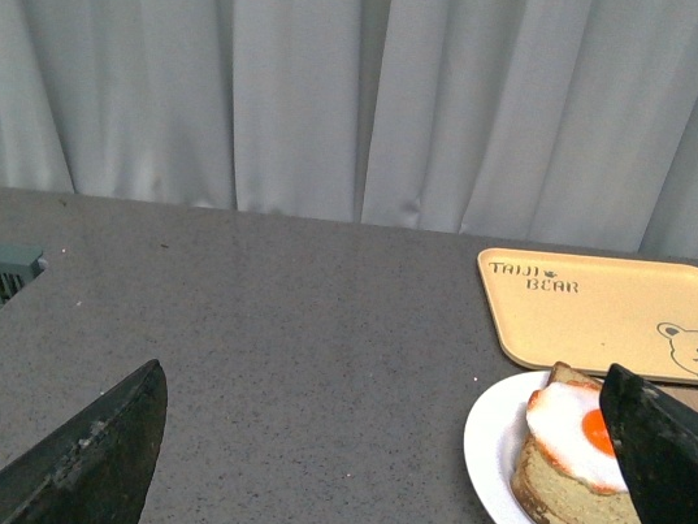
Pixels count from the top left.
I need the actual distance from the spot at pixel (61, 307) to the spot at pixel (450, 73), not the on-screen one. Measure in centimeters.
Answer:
52.1 centimeters
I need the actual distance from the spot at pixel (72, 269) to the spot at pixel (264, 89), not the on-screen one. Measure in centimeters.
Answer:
32.7 centimeters
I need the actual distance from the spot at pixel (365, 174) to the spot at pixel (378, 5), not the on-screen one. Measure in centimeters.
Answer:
21.0 centimeters
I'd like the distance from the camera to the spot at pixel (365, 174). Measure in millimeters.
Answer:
727 millimeters
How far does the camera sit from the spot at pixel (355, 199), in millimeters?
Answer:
750 millimeters
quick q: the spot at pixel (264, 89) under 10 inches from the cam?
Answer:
nope
